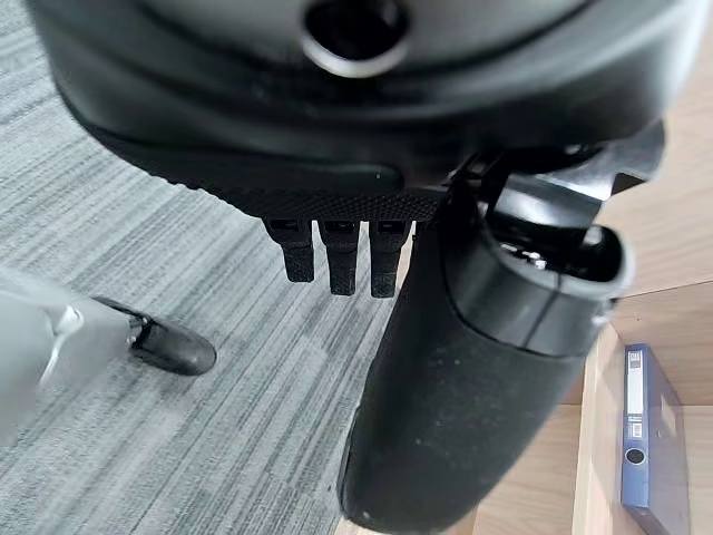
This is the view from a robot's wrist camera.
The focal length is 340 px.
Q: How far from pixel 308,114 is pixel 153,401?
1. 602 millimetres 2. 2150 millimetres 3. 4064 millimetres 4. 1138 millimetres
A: 1
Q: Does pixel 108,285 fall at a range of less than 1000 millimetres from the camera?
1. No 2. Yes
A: 2
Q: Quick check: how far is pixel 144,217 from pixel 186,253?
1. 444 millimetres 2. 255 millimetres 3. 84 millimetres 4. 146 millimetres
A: 3
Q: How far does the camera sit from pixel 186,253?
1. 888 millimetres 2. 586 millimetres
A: 2
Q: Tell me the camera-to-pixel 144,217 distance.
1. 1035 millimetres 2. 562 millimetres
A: 2
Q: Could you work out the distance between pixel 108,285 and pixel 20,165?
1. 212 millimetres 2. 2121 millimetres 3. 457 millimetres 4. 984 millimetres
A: 1
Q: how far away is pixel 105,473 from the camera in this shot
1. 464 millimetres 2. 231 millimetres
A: 1
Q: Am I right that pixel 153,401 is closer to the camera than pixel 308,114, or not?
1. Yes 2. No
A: 2
